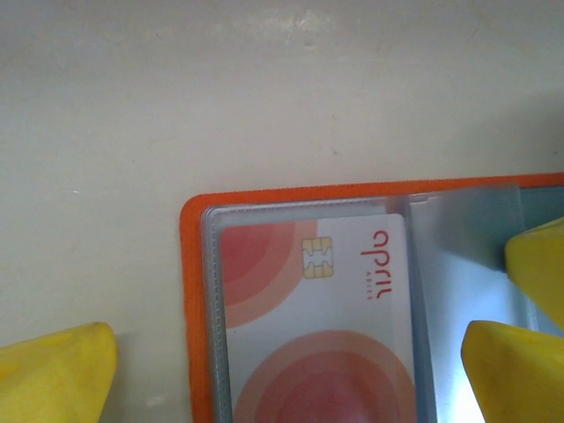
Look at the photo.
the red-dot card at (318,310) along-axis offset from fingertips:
9 mm.
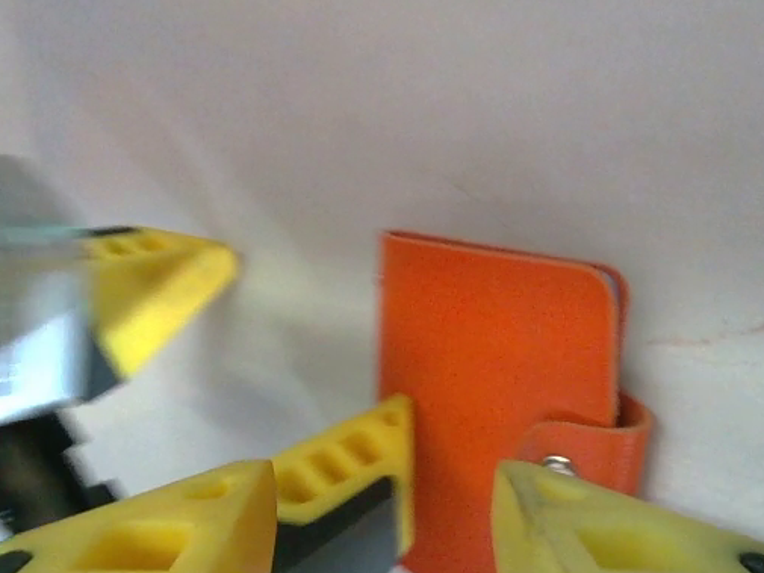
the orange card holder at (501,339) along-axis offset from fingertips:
58 mm.
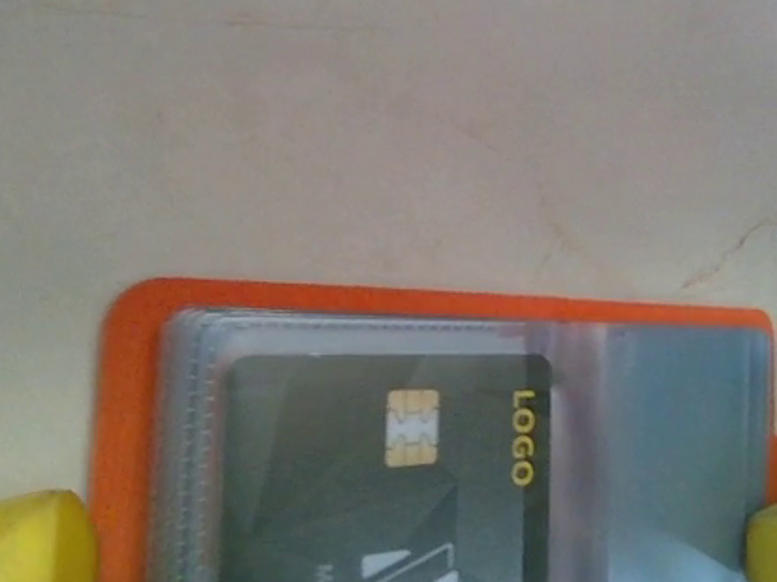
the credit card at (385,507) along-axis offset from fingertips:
11 mm.
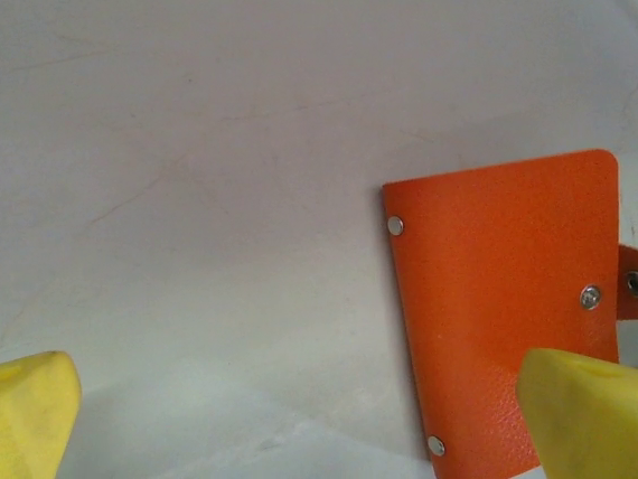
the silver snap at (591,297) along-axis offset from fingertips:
54 mm.
